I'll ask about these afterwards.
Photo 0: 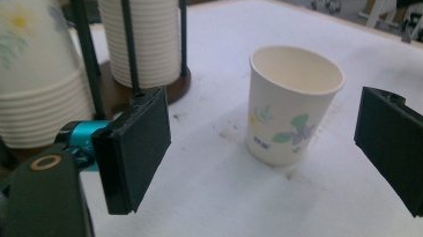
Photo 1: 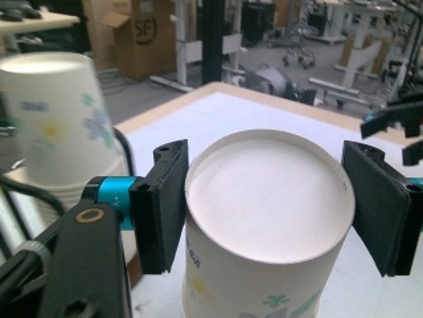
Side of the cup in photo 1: left.
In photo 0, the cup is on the right.
